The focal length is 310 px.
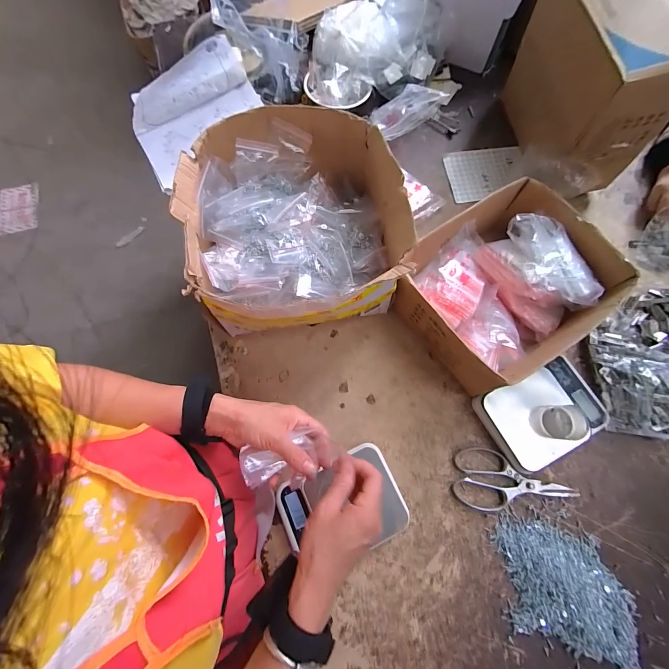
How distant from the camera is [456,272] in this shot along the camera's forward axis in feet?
1.867

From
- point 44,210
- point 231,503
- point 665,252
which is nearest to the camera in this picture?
point 231,503

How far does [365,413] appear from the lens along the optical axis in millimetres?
574

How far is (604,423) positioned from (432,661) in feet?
1.559

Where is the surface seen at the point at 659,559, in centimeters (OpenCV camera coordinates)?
(53.0, 36.8, 50.7)

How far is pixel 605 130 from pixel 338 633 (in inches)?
37.14

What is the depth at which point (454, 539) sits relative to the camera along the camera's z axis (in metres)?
0.511

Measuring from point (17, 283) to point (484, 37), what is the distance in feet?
8.201

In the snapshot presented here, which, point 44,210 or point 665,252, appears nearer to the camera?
point 665,252

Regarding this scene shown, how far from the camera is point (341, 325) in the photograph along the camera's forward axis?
0.622 meters

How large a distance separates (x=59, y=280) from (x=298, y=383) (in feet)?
6.836

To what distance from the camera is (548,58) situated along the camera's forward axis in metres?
0.653

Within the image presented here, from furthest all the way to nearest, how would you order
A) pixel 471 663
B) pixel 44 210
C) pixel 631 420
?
pixel 44 210, pixel 631 420, pixel 471 663

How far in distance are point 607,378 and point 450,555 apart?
1.367ft

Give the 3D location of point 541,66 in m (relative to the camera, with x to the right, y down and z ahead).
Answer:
(0.447, -0.579, 0.673)

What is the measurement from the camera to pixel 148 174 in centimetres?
197.2

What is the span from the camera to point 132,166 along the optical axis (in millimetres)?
1991

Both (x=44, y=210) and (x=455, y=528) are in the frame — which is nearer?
(x=455, y=528)

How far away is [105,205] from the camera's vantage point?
1.886 meters

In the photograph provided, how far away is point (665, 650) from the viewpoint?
47.2cm

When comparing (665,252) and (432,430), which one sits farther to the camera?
(665,252)

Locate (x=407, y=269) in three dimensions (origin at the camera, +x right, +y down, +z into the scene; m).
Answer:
(0.097, -0.086, 0.412)

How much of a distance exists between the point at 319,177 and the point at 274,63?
0.384 meters
